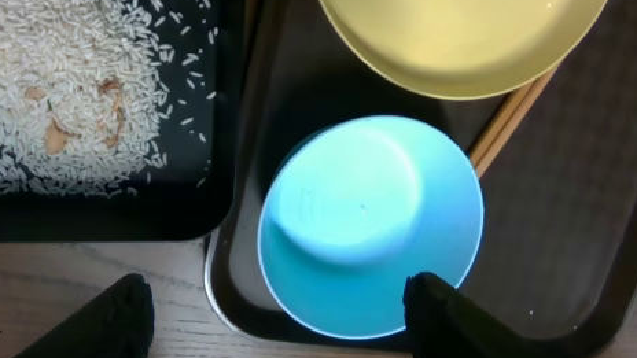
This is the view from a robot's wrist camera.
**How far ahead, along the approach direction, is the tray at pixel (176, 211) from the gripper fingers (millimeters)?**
About 128 millimeters

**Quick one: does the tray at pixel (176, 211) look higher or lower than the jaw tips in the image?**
Higher

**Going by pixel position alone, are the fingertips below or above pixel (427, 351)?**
Above

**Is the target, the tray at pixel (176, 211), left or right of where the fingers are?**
Left

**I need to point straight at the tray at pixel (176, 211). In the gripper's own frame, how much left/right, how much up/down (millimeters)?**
53 millimeters to the left, 69 millimeters down

